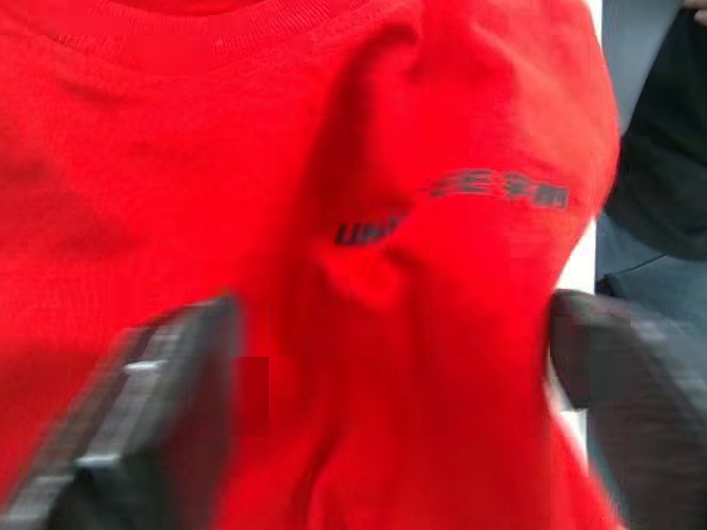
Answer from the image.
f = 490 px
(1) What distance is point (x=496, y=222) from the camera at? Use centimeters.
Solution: 10.1 centimeters
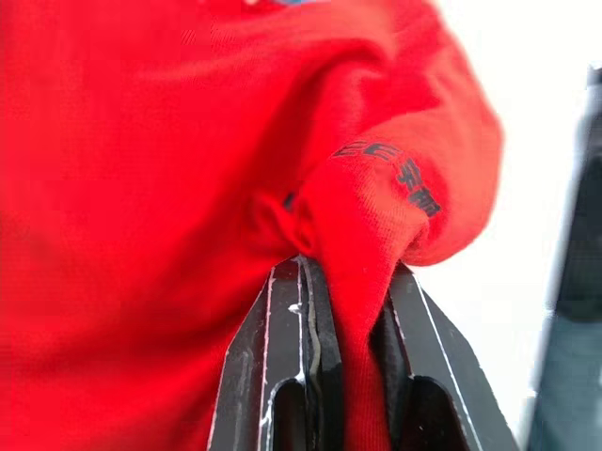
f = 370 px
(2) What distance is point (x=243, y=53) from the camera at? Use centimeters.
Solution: 9.5 centimeters
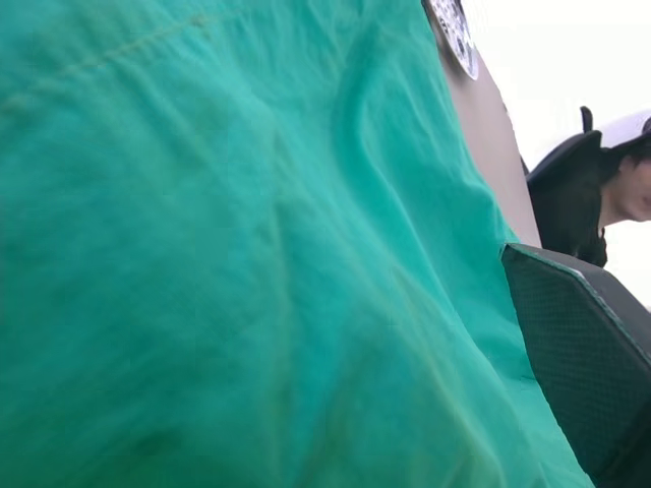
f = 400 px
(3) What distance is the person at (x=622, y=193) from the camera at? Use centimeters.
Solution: 91.2 centimeters
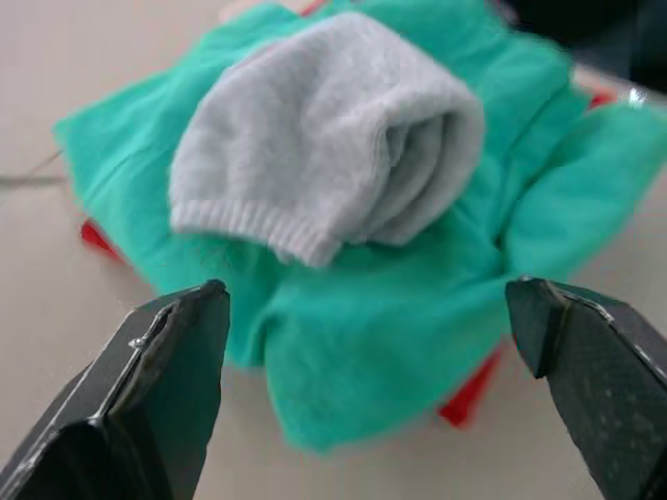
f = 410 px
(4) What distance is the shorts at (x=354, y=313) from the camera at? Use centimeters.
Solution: 12.7 centimeters
